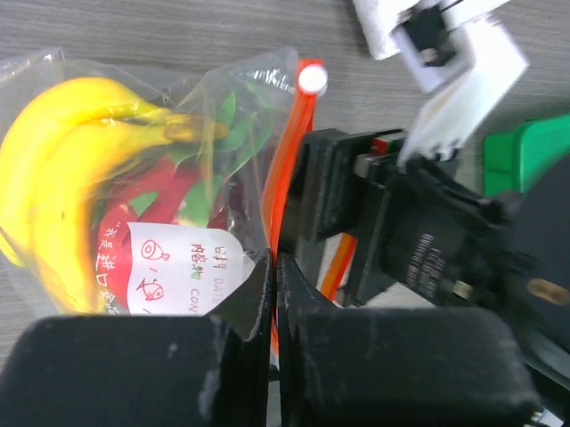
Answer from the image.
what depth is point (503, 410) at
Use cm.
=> 2.9 cm
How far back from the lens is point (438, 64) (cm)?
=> 14.0 cm
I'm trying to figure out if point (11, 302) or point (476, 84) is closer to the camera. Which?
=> Point (476, 84)
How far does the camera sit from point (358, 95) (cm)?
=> 33.6 cm
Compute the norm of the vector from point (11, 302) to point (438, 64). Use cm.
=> 36.4 cm
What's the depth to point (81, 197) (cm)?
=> 23.8 cm
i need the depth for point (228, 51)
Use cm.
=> 29.7 cm
